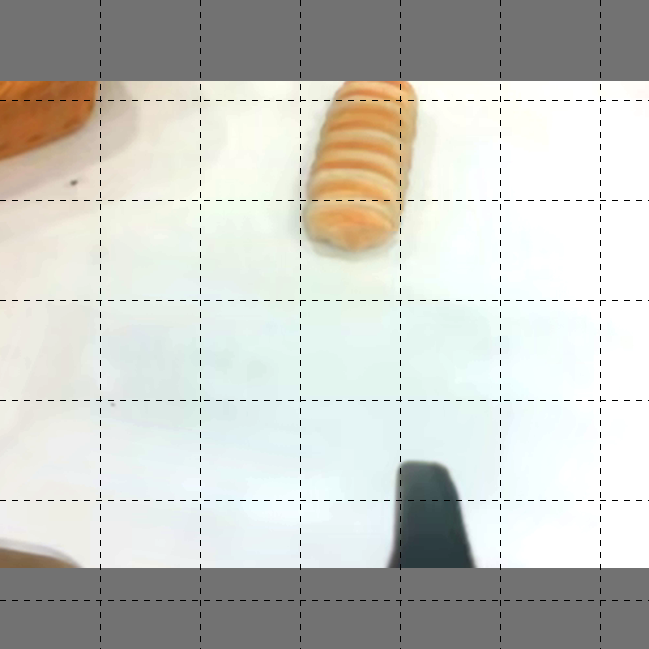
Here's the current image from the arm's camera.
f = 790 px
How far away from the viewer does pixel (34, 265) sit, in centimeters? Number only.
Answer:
50.7
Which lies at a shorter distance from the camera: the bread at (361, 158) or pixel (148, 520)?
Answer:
pixel (148, 520)
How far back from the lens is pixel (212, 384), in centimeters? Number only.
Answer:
47.0
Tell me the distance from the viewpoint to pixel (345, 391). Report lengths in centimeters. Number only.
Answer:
47.1
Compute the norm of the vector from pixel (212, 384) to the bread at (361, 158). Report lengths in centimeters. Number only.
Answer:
17.0
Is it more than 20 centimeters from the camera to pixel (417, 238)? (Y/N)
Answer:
Y
